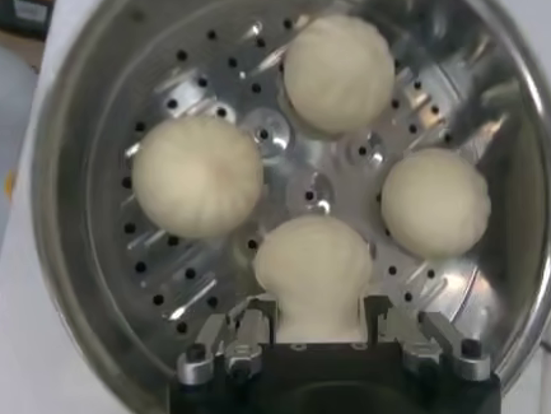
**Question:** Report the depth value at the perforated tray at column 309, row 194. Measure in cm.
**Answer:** around 28 cm

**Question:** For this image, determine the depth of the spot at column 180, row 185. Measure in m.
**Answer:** around 0.23 m

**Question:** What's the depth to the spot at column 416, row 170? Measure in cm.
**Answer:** around 26 cm

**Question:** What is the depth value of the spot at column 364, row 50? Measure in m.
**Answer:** around 0.24 m

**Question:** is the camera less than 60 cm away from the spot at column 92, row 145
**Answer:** yes

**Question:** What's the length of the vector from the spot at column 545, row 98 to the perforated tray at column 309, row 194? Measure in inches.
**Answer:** around 6 in

